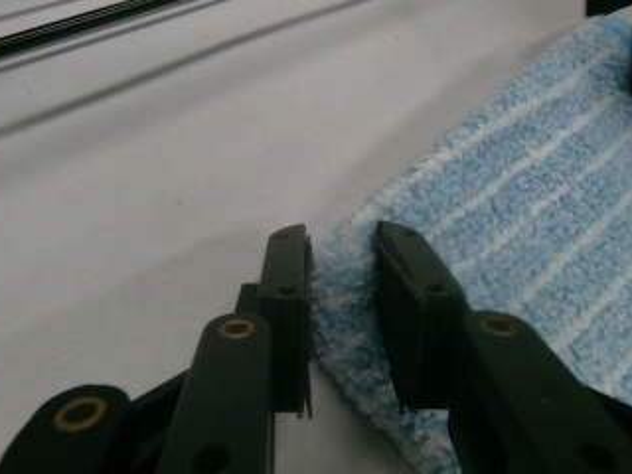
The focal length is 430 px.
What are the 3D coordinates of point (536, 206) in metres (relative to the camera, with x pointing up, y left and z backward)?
(0.008, -0.054, -0.107)

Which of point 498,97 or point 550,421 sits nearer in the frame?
point 550,421

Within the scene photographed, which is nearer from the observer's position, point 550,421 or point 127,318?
point 550,421

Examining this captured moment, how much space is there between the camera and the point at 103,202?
4.28 inches

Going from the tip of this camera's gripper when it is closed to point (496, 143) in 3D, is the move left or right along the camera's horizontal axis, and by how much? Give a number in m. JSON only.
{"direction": "right", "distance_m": 0.042}

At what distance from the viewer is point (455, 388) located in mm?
68

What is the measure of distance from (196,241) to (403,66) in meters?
0.104

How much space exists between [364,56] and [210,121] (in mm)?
66

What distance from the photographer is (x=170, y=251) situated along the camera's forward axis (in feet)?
0.354

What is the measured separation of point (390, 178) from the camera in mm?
137

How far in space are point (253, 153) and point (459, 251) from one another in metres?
0.065

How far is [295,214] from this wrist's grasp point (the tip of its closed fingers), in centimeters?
1.9

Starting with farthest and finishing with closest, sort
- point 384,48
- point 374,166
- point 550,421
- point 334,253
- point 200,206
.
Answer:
point 384,48 > point 374,166 > point 200,206 > point 334,253 > point 550,421

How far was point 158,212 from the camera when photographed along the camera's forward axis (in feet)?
0.366

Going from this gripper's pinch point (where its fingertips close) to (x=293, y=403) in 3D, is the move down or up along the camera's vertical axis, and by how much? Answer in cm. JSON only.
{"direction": "down", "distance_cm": 2.1}

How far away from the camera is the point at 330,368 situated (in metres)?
0.089

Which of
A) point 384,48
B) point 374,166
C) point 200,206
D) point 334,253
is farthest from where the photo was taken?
point 384,48

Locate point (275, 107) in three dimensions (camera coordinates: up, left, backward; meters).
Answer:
(0.041, 0.013, -0.137)

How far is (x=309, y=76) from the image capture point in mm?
146

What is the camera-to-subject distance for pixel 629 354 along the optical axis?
0.098 metres

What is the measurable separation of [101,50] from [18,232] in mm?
63

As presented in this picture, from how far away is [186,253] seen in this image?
10.9cm

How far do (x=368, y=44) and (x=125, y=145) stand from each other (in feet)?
0.317

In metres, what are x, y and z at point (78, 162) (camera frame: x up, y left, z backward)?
(0.020, 0.064, -0.111)

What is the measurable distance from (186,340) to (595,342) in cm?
9.2

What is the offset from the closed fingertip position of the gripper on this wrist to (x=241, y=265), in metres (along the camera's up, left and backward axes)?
(0.000, 0.024, 0.002)

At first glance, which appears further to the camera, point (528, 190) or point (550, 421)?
point (528, 190)
